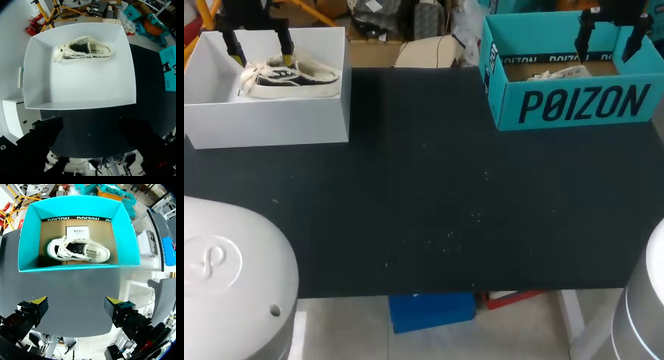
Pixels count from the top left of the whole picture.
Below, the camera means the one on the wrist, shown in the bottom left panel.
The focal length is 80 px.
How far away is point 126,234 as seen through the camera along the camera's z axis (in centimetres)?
26.8

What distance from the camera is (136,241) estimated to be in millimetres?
225

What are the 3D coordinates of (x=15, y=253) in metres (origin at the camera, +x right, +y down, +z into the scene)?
(-0.413, -0.111, 0.288)

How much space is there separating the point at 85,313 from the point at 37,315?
338 millimetres

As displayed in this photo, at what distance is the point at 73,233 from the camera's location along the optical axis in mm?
335

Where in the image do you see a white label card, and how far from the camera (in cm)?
(77, 232), 33.7 cm

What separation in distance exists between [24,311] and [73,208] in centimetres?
38.0

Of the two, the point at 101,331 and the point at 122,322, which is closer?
the point at 122,322

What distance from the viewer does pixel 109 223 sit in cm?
35.7

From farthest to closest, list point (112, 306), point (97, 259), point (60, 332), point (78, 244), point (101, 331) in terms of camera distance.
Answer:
point (101, 331)
point (60, 332)
point (97, 259)
point (78, 244)
point (112, 306)

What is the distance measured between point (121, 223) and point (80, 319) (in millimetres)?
513

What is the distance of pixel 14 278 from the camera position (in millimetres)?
290

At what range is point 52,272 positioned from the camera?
0.328 metres

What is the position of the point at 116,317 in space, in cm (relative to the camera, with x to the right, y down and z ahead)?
(3.7, 5.6, 7.9)

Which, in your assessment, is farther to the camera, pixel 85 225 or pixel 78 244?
pixel 85 225

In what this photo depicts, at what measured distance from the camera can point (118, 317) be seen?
7.5 centimetres

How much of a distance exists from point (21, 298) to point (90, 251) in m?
0.453

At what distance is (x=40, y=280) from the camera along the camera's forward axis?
1.047 ft
